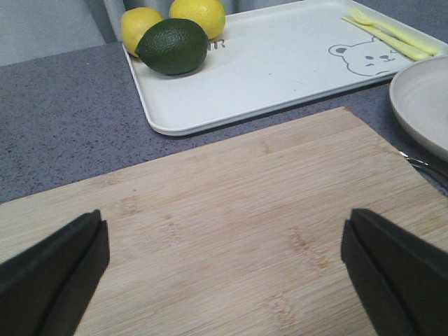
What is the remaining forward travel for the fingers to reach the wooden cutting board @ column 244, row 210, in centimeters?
about 12.3 centimeters
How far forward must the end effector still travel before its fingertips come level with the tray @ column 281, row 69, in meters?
about 0.340 meters
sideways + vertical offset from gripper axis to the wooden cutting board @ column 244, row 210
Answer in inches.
right by 0.7 inches and down by 2.2 inches
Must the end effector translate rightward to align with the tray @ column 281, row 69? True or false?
true
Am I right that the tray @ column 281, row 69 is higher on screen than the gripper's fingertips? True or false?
true
